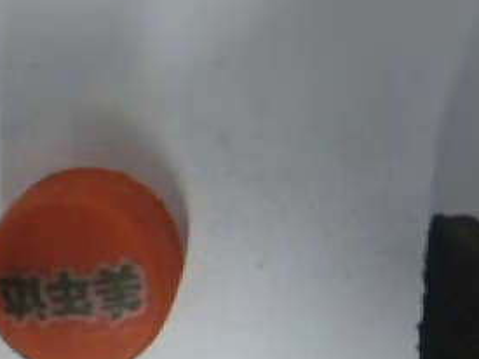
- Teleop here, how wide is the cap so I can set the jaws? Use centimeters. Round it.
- 3 centimeters
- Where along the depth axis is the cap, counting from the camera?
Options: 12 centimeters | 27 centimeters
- 12 centimeters
